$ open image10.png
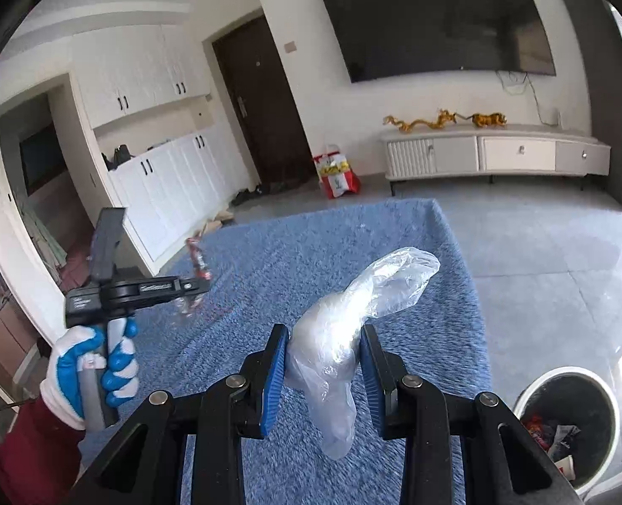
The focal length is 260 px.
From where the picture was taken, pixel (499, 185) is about 137.2 centimeters away.
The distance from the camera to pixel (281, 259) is 42.9 centimeters.
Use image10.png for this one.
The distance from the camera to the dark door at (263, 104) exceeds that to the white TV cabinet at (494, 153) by 123.4 centimeters.
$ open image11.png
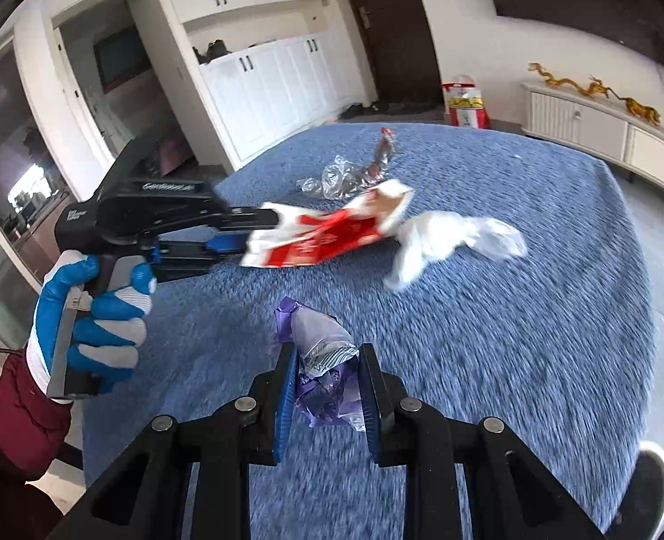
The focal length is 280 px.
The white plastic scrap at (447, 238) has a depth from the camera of 16.8 centimeters.
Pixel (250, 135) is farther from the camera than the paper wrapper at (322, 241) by 165.3 centimeters.
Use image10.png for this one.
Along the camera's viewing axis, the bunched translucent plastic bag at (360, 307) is 11.5 centimeters out.
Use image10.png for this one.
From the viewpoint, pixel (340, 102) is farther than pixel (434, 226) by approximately 129.8 centimeters.
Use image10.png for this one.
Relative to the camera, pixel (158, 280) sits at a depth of 21.3 centimeters.
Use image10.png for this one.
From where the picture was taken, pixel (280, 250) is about 45.4 centimeters away.
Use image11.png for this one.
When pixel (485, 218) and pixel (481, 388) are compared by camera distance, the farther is pixel (485, 218).
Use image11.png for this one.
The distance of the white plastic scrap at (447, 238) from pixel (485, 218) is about 3.7 centimeters.
